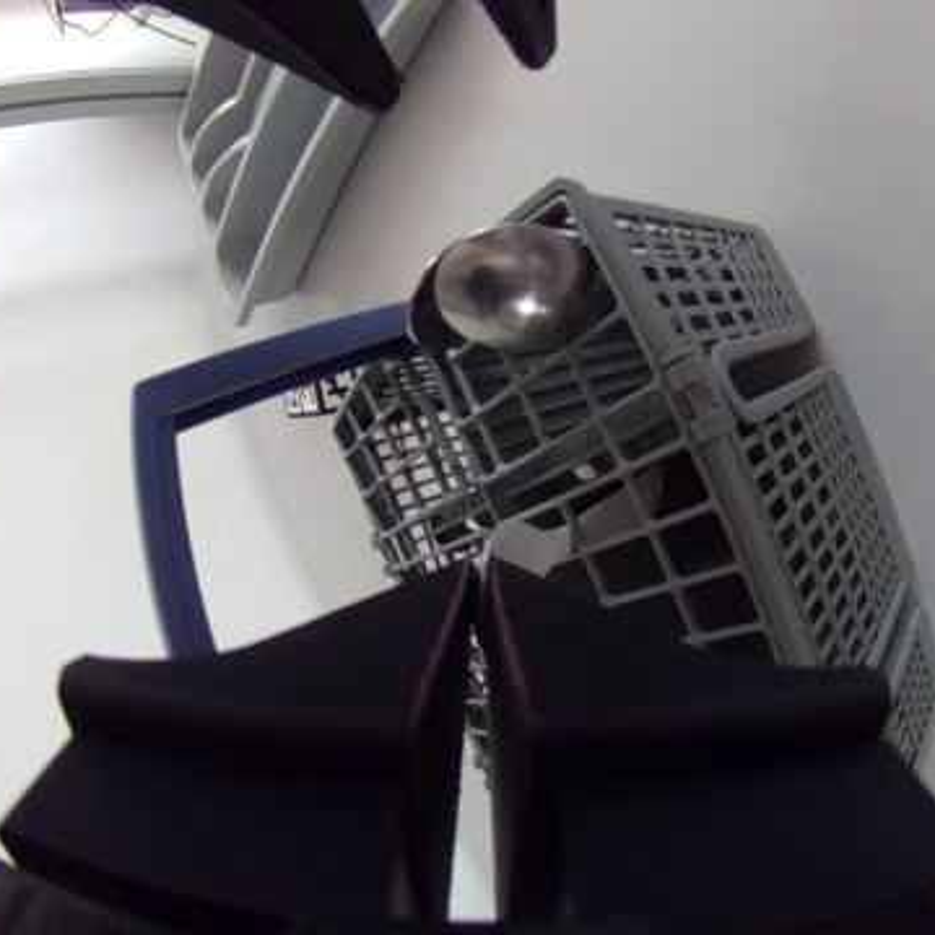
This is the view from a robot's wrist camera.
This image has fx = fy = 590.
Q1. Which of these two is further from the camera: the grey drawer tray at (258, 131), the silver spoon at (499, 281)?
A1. The grey drawer tray

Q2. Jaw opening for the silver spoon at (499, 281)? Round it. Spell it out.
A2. Four centimetres

